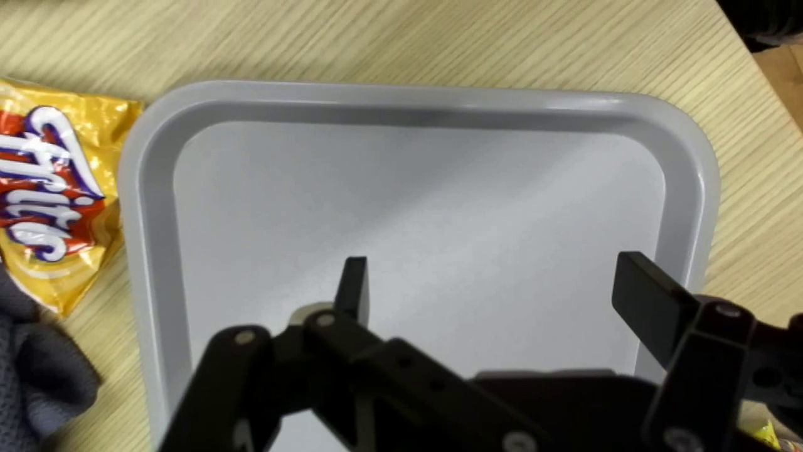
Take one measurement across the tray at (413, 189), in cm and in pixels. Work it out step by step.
True size ≈ 31.2 cm
Opposite edges: (129, 270), (719, 194)
Apparent size = √((719 − 129)² + (270 − 194)²) = 595 px
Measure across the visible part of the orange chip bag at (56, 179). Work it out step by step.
True size ≈ 10.7 cm
Opposite edges: (37, 300), (71, 92)
Apparent size = √((71 − 37)² + (300 − 92)²) = 211 px
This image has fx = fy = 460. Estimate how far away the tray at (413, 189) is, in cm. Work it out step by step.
Distance from the camera = focal length × true size ÷ apparent size = 460 × 31.2 ÷ 595 = 24.1 cm
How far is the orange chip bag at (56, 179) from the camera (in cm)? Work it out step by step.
Distance from the camera = focal length × true size ÷ apparent size = 460 × 10.7 ÷ 211 = 23.3 cm
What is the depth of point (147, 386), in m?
0.262
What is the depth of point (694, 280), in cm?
25.0
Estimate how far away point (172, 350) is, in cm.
26.5
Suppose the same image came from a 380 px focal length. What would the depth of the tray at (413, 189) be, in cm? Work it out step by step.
Distance from the camera = focal length × true size ÷ apparent size = 380 × 31.2 ÷ 595 = 19.9 cm
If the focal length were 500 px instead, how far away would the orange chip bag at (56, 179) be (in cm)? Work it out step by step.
Distance from the camera = focal length × true size ÷ apparent size = 500 × 10.7 ÷ 211 = 25.4 cm
